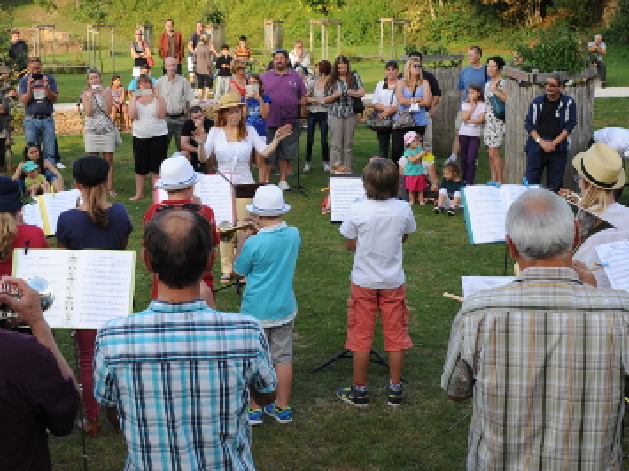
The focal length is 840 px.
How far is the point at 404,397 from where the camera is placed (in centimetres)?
645

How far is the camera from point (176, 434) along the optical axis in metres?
2.76

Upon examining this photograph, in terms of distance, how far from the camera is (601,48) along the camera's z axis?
19528mm

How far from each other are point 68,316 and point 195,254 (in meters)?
1.97

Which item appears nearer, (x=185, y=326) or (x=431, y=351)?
(x=185, y=326)

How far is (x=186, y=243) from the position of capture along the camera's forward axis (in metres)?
2.75

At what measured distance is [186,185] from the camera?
225 inches

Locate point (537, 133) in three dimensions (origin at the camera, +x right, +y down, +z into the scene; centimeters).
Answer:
(290, -134, 1119)

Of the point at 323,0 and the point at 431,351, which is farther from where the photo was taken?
the point at 323,0

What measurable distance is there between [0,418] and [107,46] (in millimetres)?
44622

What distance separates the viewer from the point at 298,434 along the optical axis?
5.90m

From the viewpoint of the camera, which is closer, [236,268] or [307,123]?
[236,268]

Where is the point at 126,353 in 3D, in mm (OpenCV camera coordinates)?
(-611, 383, 2693)

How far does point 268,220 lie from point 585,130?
7668 mm

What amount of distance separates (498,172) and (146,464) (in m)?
10.7

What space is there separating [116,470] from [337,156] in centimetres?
871

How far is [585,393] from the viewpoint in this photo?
120 inches

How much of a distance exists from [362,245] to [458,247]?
4.52 m

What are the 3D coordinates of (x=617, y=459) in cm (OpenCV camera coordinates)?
(110, 81, 319)

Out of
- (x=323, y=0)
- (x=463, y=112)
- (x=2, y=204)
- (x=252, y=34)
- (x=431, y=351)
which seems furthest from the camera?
(x=252, y=34)

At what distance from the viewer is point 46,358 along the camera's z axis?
2.71m

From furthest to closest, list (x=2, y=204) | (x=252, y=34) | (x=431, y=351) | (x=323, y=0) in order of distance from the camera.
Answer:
(x=252, y=34) > (x=323, y=0) > (x=431, y=351) > (x=2, y=204)

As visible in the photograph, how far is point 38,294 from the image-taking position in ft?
10.6
